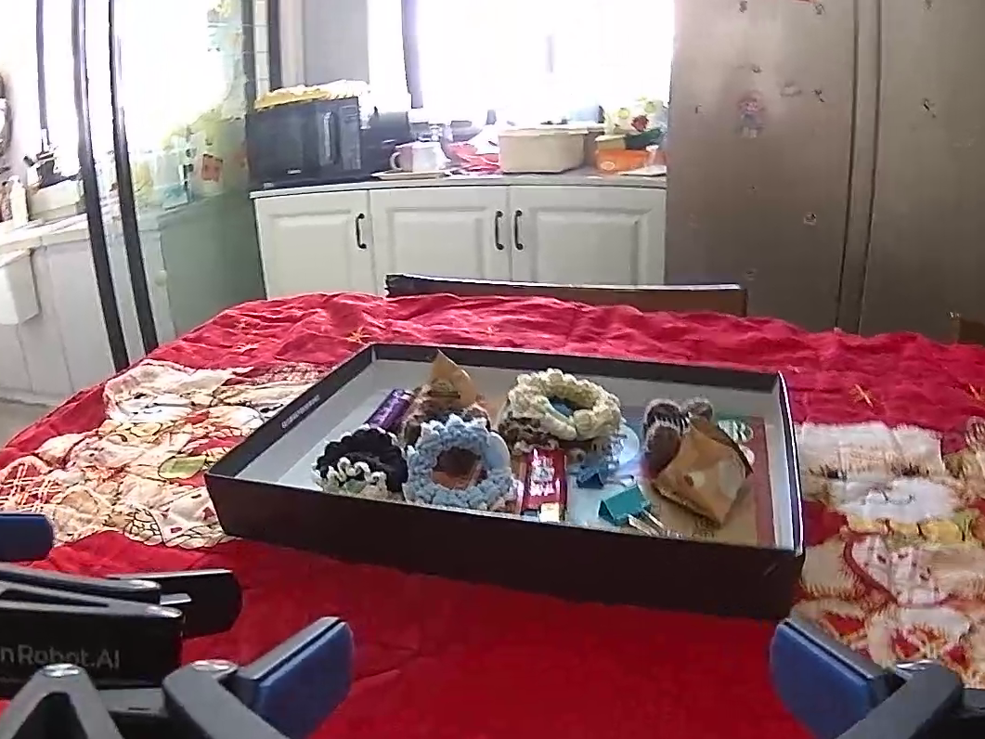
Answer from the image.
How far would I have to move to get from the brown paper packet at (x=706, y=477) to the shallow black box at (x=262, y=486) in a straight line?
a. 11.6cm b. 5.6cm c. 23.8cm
c

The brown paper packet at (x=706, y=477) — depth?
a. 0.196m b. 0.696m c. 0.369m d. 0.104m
c

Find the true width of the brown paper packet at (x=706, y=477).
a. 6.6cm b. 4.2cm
b

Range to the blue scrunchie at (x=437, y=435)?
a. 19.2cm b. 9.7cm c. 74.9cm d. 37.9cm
d

